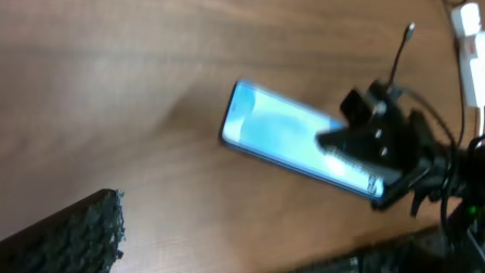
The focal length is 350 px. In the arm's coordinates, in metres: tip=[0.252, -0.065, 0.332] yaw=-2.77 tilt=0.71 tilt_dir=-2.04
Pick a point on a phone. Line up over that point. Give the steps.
Phone: at (271, 126)
Spot straight below the gripper: (124, 113)
Offset right in the image ≈ 0.097 m
Offset up in the image ≈ -0.002 m
Image right, in the arm's axes = (cos(yaw), sin(yaw)) = (cos(-2.77), sin(-2.77)) = (-0.932, -0.363)
Image up, in the arm's axes = (-sin(yaw), cos(yaw)) = (0.363, -0.932)
Move = offset right * image right + offset up * image up = 0.097 * (-0.932, -0.363) + (-0.002) * (0.363, -0.932) = (-0.091, -0.033) m
New position = tip + move = (0.252, -0.065) + (-0.091, -0.033) = (0.161, -0.098) m
Distance to move = sqrt((-0.091)^2 + (-0.033)^2) = 0.097 m
Lined up before the move (within 0.02 m)? 0.097 >= 0.02, so no
